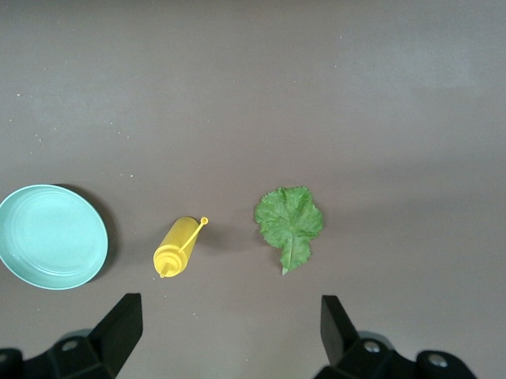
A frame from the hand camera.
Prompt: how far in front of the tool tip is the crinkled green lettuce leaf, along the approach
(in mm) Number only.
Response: 392

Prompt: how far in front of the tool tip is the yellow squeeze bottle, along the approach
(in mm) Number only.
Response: 251

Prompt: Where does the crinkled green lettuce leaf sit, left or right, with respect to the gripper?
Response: right

